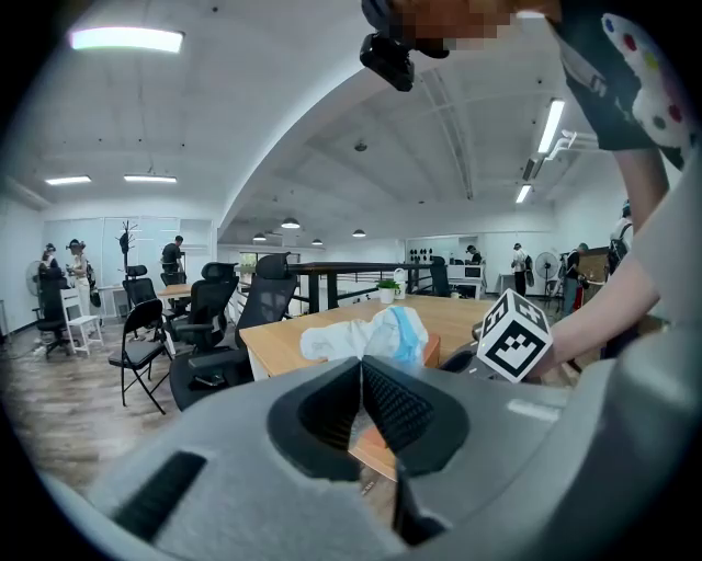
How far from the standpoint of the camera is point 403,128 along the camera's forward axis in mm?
2380

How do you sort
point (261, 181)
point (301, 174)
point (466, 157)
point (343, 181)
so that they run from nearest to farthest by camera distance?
point (261, 181)
point (466, 157)
point (301, 174)
point (343, 181)

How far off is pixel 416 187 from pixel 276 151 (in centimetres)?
451.8

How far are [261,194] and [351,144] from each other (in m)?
3.266

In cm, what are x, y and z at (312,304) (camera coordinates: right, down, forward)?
(-27.7, 16.5, 100.5)

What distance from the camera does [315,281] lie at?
99.7cm

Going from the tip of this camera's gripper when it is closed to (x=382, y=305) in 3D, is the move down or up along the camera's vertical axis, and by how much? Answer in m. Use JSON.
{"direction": "down", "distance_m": 0.116}

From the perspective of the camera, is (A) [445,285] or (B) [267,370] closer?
(B) [267,370]

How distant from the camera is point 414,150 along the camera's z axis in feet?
9.807

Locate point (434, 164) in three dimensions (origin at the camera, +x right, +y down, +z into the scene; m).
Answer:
(1.945, -2.807, 3.412)

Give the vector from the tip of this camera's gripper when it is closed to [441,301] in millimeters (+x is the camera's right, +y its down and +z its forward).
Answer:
(554, 107, 909)

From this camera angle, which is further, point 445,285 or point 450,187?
point 450,187

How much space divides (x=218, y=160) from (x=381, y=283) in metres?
4.601

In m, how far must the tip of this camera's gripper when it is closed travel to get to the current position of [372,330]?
0.017

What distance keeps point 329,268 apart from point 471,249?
4.584m

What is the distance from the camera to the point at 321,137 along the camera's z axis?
2.631 metres

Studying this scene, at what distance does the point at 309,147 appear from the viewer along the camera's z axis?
287.1 centimetres

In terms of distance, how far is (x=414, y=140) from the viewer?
2682 millimetres

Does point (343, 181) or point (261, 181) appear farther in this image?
point (343, 181)

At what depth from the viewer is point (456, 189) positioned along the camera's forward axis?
175.73 inches

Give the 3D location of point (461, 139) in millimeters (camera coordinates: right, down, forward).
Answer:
(2007, -2654, 2292)

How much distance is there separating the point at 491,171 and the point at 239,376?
5608mm

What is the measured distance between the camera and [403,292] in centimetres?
114.5

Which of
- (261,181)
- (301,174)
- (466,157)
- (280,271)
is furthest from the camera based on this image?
(301,174)

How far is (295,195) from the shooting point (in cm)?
489.0

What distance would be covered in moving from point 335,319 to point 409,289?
5.550 ft

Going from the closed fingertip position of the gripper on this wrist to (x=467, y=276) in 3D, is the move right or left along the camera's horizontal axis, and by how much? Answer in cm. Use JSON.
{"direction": "right", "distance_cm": 193.9}
